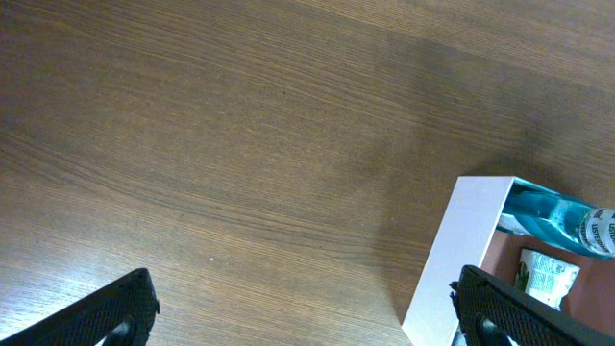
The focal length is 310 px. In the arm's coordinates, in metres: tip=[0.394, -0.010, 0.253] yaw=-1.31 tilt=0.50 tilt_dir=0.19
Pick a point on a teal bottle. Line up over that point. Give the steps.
Teal bottle: at (573, 225)
Going straight down, the gripper lands at: (297, 212)
Gap right in the picture: about 0.198 m
Gap up in the picture: about 0.004 m
Picture right, in the arm's axes = (cos(yaw), sin(yaw)) = (cos(-1.31), sin(-1.31)) = (0.258, -0.966)
Picture up, in the arm's axes = (-sin(yaw), cos(yaw)) = (0.966, 0.258)
Move = gap right * picture right + gap up * picture up = 0.198 * (0.258, -0.966) + 0.004 * (0.966, 0.258) = (0.055, -0.190) m
Target = tip + move = (0.394, -0.010) + (0.055, -0.190) = (0.449, -0.200) m
Length of the move = sqrt(0.055^2 + (-0.190)^2) = 0.198 m
Lined up before the move (within 0.02 m)? 0.198 >= 0.02, so no
